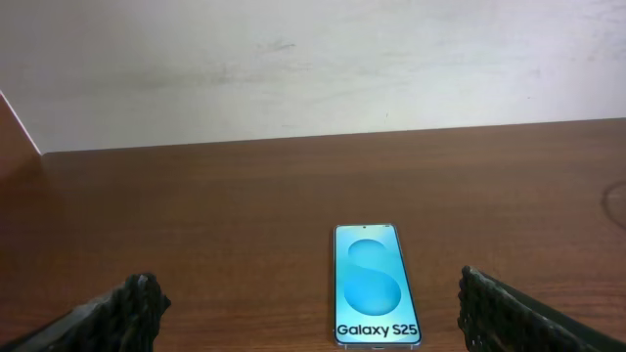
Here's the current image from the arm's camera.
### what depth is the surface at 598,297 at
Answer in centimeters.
about 27.4 cm

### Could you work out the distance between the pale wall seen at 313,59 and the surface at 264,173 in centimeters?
about 21.6 cm

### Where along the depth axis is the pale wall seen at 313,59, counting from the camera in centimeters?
about 54.7 cm

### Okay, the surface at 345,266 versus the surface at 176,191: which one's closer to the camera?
the surface at 345,266

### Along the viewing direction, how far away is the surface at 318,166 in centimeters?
about 51.7 cm

